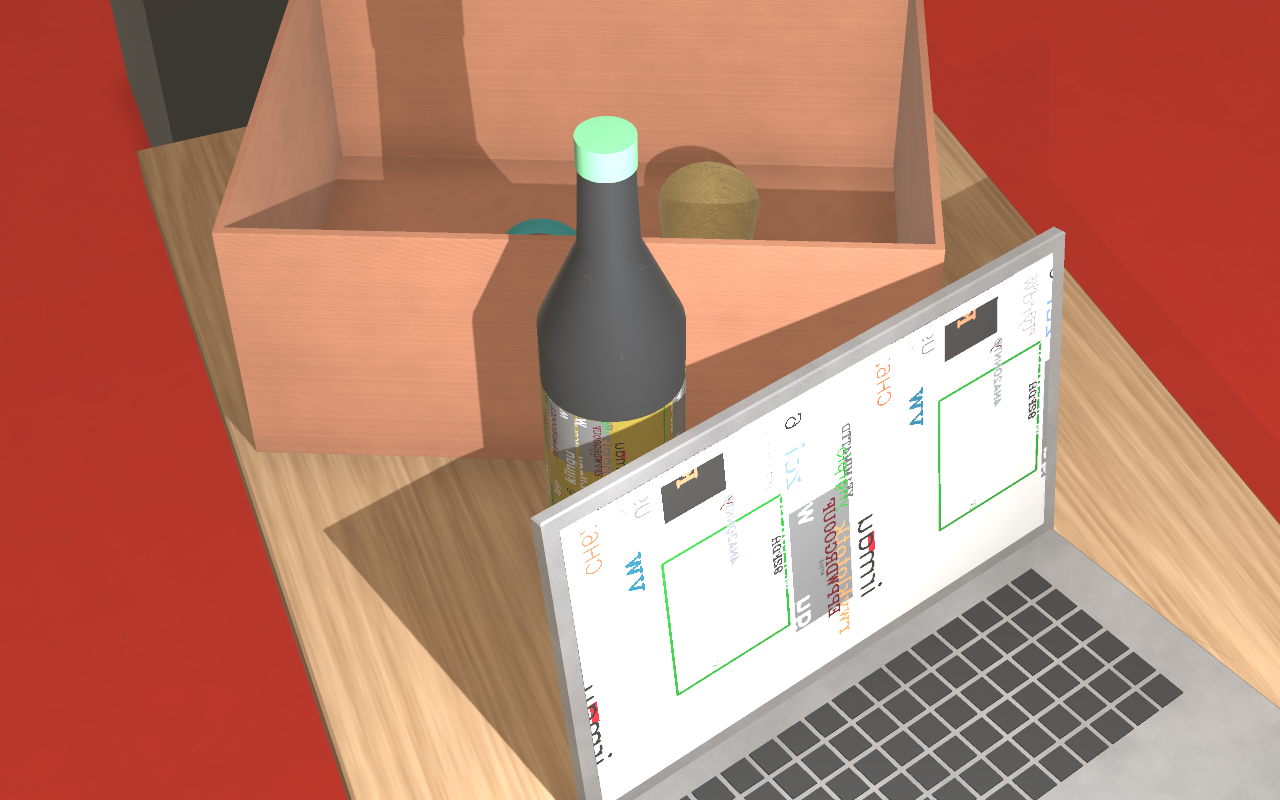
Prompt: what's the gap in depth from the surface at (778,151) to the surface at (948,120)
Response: 156 centimeters

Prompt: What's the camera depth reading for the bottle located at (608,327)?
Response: 98 centimeters

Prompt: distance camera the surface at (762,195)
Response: 139 centimeters

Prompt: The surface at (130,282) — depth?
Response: 272 centimeters

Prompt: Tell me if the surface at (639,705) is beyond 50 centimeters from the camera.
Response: Yes

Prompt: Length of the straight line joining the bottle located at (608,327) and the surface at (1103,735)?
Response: 34 centimeters

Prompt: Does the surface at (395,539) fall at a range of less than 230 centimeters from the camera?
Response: Yes

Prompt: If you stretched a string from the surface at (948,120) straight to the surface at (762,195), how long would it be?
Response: 164 centimeters

